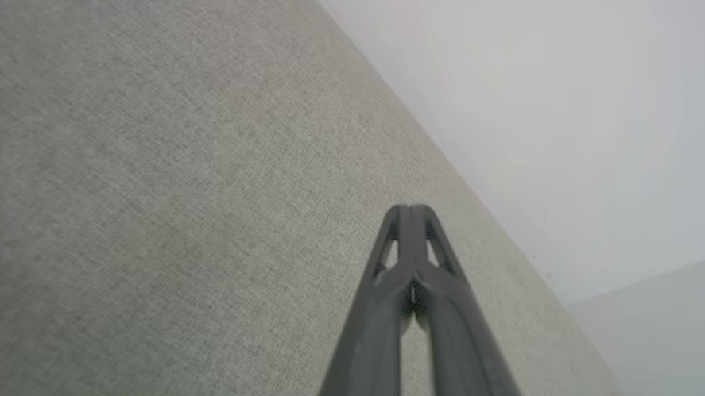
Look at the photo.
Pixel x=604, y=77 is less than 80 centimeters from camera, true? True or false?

true

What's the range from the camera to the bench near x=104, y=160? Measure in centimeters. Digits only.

16.5

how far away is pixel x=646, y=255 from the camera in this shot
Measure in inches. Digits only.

26.9

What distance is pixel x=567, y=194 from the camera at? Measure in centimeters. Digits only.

63.7

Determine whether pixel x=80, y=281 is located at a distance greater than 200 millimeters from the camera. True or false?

false

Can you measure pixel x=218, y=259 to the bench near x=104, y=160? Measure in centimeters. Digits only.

5.9

